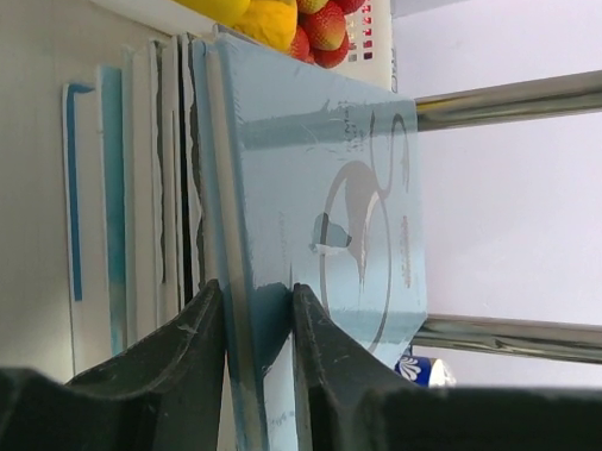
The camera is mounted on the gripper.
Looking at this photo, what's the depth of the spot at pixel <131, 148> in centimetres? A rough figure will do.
18
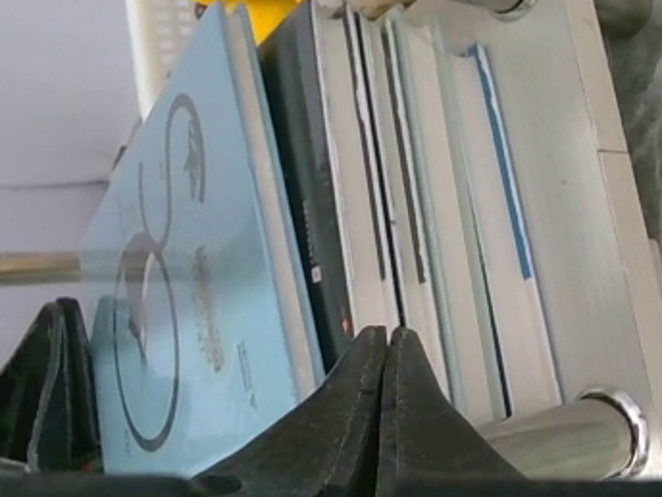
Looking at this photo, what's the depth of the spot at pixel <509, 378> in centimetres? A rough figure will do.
24
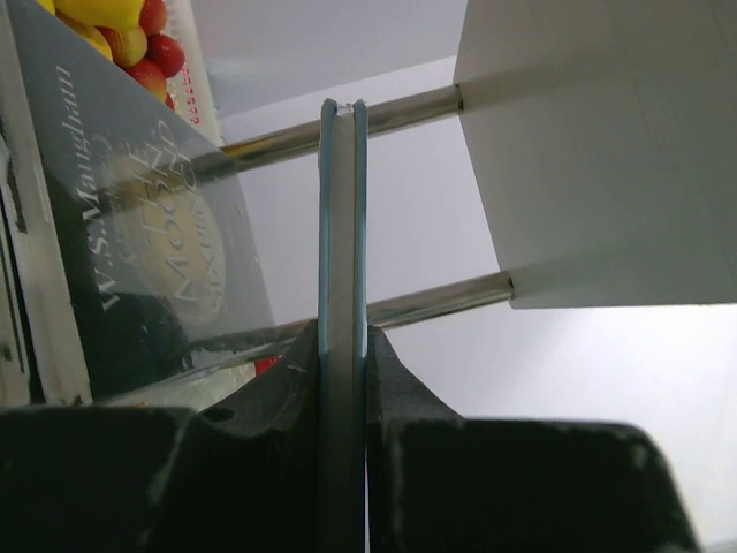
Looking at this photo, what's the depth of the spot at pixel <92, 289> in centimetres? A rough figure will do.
15
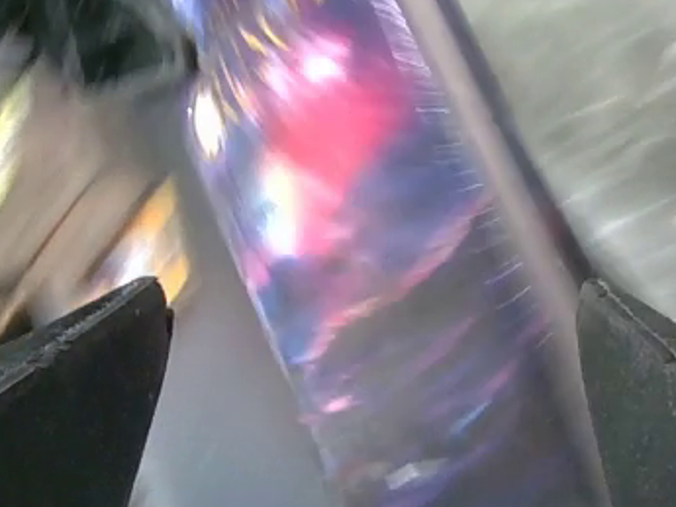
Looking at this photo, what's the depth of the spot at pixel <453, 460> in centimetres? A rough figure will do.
20
